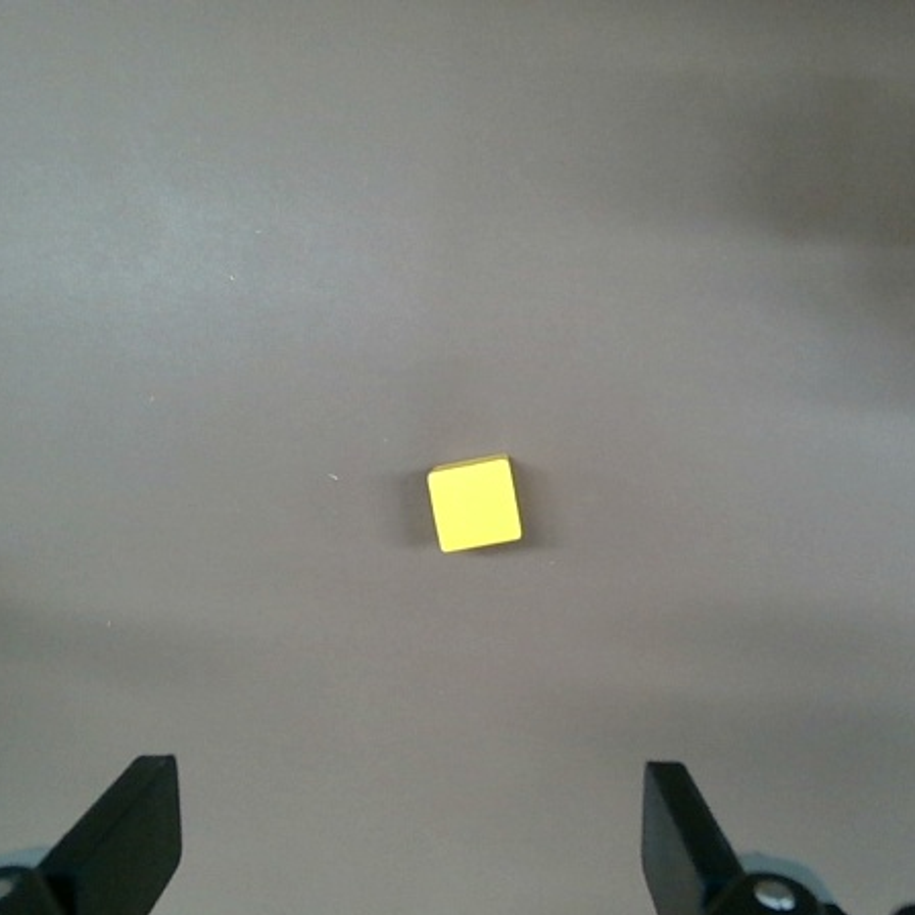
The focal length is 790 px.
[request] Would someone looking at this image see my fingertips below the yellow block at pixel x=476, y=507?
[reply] Yes.
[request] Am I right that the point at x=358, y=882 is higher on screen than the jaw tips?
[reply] No.
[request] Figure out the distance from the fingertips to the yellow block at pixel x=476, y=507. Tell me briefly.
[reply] I'd put it at 0.315 m.
